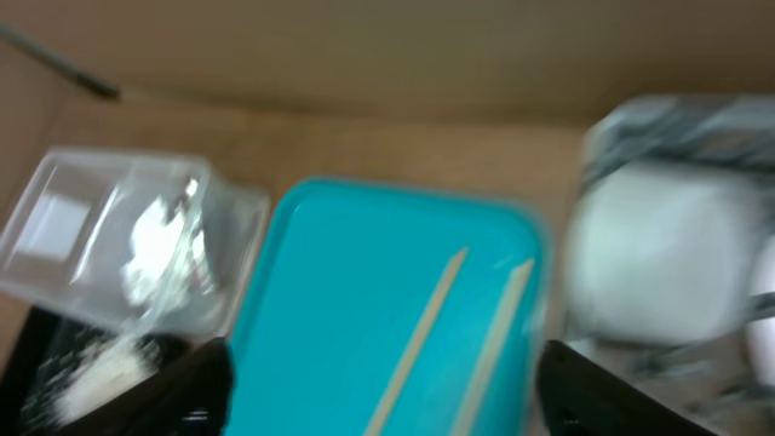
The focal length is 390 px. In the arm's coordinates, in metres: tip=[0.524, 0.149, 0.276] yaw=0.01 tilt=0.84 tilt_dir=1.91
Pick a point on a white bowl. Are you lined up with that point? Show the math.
White bowl: pixel (660, 267)
Spot straight below the gripper: (493, 363)
Offset right in the image ≈ 0.103 m
Offset up in the image ≈ 0.049 m
Image right, in the arm's axes = (cos(yaw), sin(yaw)) = (cos(0.01), sin(0.01)) = (1.000, 0.010)
Image up, in the arm's axes = (-sin(yaw), cos(yaw)) = (-0.010, 1.000)
Move = offset right · image right + offset up · image up = 0.103 · (1.000, 0.010) + 0.049 · (-0.010, 1.000) = (0.103, 0.050) m
New position = tip + move = (0.524, 0.149) + (0.103, 0.050) = (0.627, 0.199) m
Distance to move = √(0.103² + 0.050²) = 0.114 m
Lined up (within 0.02 m)? 0.114 ≥ 0.02, so no
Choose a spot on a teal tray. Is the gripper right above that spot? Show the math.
Teal tray: pixel (362, 279)
Spot straight below the gripper: (493, 363)
Offset right in the image ≈ -0.127 m
Offset up in the image ≈ 0.082 m
Image right, in the arm's axes = (cos(yaw), sin(yaw)) = (cos(0.01), sin(0.01)) = (1.000, 0.010)
Image up, in the arm's axes = (-sin(yaw), cos(yaw)) = (-0.010, 1.000)
Move = offset right · image right + offset up · image up = -0.127 · (1.000, 0.010) + 0.082 · (-0.010, 1.000) = (-0.128, 0.081) m
New position = tip + move = (0.524, 0.149) + (-0.128, 0.081) = (0.396, 0.230) m
Distance to move = √((-0.128)² + 0.081²) = 0.151 m
Lined up (within 0.02 m)? 0.151 ≥ 0.02, so no
